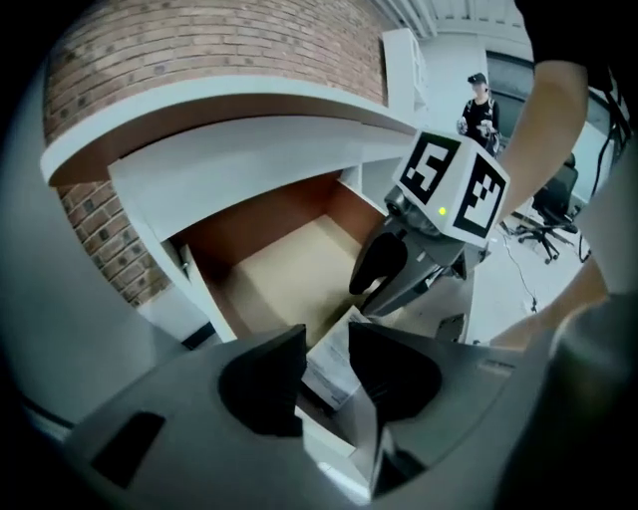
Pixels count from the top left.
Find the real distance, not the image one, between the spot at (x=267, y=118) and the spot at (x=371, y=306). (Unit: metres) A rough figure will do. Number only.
0.22
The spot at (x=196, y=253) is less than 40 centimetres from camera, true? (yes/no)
yes
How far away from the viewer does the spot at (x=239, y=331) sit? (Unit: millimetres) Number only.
141
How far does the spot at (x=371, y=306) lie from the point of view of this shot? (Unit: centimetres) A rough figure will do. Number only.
15
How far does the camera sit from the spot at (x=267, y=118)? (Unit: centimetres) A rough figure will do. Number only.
11
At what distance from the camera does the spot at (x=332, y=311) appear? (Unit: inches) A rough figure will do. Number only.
10
